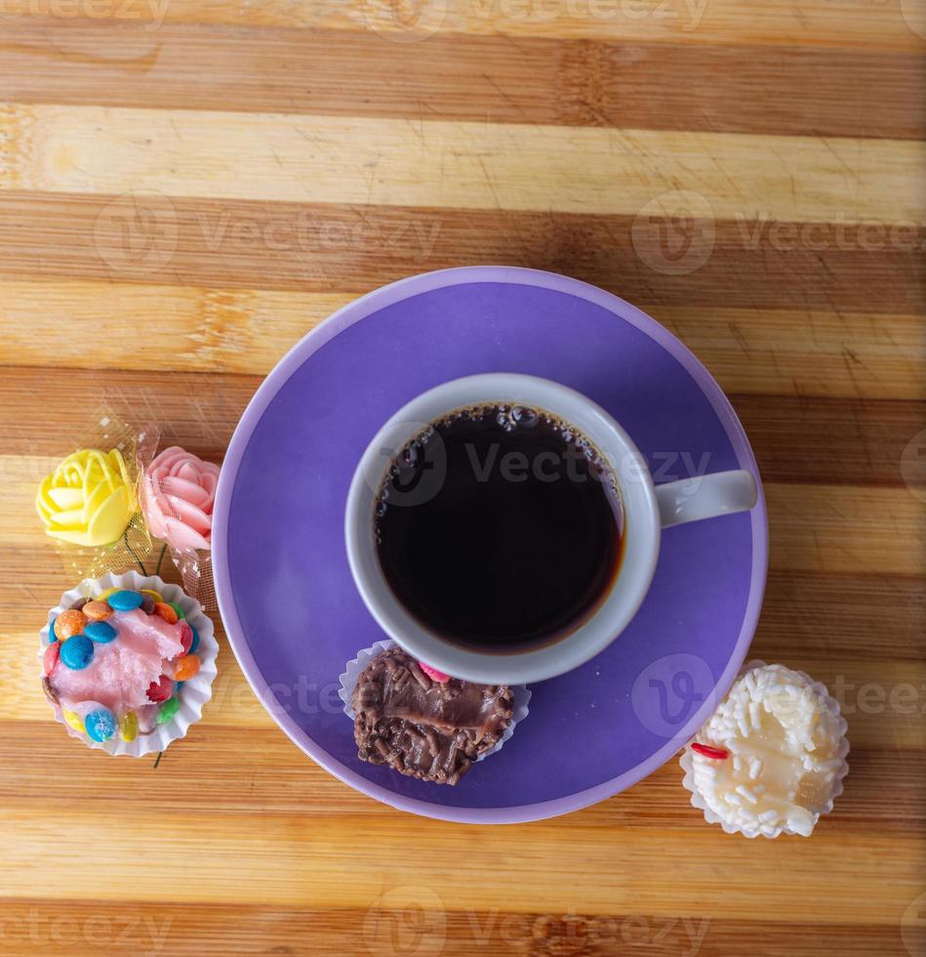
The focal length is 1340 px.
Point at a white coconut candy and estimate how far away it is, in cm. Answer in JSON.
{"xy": [769, 755], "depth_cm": 30.3}
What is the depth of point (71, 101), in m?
0.317
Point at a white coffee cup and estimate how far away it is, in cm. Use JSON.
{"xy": [634, 501], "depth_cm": 25.9}
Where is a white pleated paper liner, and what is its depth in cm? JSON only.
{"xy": [384, 646], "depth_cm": 28.4}
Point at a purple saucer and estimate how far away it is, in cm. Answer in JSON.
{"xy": [322, 595], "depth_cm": 28.1}
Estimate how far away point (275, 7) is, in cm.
31.6
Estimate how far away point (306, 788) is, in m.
0.316
